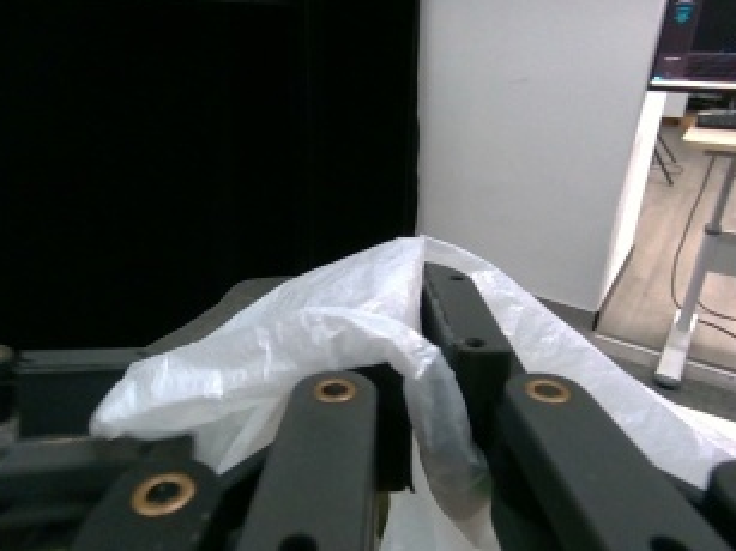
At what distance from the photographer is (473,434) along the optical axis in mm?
79

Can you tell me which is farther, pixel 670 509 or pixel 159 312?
pixel 159 312

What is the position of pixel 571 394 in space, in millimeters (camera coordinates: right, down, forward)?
(26, 15, 67)

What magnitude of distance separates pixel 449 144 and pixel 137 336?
121.9 cm

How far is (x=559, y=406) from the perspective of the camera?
0.212 feet

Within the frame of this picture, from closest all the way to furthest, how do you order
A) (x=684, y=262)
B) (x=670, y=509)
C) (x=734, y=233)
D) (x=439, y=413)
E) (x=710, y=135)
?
(x=670, y=509) < (x=439, y=413) < (x=710, y=135) < (x=734, y=233) < (x=684, y=262)

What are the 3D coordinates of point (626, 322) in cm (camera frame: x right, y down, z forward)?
(94.3, 17.0, 189.8)

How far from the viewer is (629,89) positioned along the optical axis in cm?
156.4

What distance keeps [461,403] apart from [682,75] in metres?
1.819

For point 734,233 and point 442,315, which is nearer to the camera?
point 442,315

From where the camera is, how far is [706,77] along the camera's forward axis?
1.513 metres

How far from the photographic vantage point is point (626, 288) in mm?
2138

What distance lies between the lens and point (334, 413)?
0.065 meters

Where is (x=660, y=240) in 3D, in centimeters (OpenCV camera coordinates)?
(147.0, -17.5, 262.0)

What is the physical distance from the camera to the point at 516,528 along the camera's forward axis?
2.62 inches

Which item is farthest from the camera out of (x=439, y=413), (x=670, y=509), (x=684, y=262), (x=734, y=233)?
(x=684, y=262)

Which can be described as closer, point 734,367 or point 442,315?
point 442,315

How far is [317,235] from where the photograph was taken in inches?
66.92

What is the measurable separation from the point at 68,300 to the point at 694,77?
1802 mm

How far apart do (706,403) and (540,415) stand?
177.4 cm

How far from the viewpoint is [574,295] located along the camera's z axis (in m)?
1.889

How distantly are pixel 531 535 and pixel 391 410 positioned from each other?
0.027 metres

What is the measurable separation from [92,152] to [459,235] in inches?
51.09
